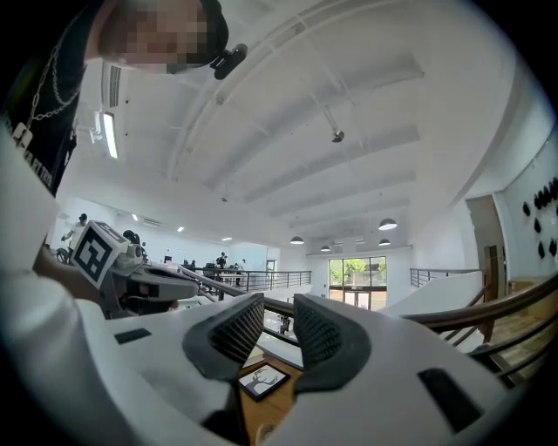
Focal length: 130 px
<question>Farther one, the spot at pixel (319, 168) or the spot at pixel (243, 145)?</question>
<answer>spot at pixel (319, 168)</answer>
<question>What's the depth to the spot at pixel (317, 109)? (in m) Leave out the unit.</question>
<answer>1.66</answer>
<question>Give an estimate of the distance between the spot at pixel (357, 227) and the spot at pixel (242, 177). (in m) Leave out the unit.</question>
<answer>5.37</answer>
<question>depth of the spot at pixel (343, 172)
(in m) Leave out the unit.</question>
<answer>3.21</answer>
<question>Looking at this photo, what's the depth of the spot at pixel (357, 227)? (in m) Leave out the unit.</question>
<answer>5.70</answer>
<question>In this picture, how far from the camera is the spot at pixel (242, 177)? (in m) Leave out the unit.</question>
<answer>3.64</answer>
<question>Tell me the distance from the viewpoint to the spot at pixel (376, 156). (in m) Leave out the unit.</question>
<answer>2.47</answer>
<question>Kindly provide the distance between the spot at pixel (317, 109) and the spot at pixel (376, 156). (in m) Leave out the unit.</question>
<answer>1.86</answer>
